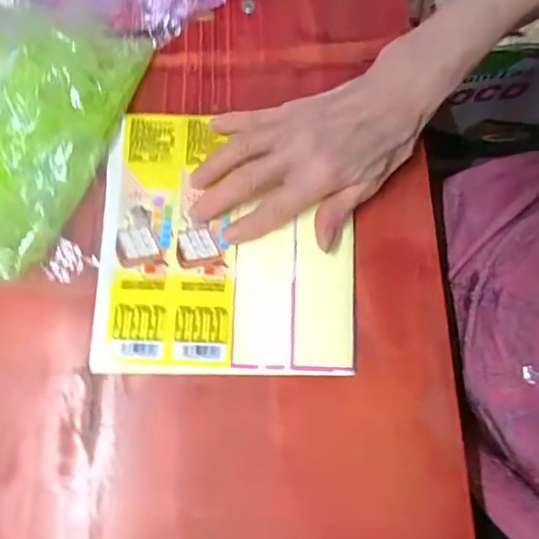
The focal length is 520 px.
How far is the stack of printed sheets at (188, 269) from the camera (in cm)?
34.4
